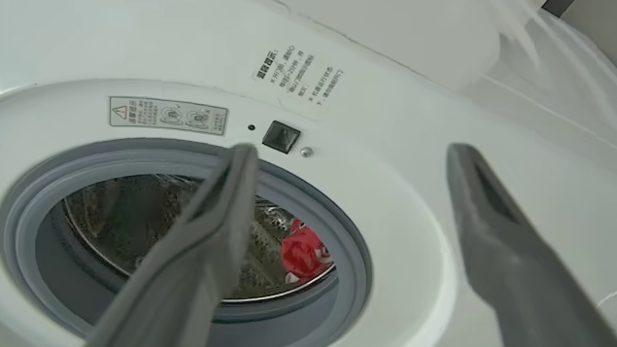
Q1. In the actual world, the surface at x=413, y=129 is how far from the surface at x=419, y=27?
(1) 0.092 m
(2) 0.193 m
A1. 1

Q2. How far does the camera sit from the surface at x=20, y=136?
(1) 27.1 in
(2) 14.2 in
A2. 2

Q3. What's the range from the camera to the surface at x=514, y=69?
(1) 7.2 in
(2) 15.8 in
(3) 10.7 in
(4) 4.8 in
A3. 2

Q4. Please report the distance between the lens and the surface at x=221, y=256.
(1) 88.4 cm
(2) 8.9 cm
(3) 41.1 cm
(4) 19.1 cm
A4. 2

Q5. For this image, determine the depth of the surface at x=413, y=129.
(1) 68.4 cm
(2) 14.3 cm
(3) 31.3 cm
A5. 3

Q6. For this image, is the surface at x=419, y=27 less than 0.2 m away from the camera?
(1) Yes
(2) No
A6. 2

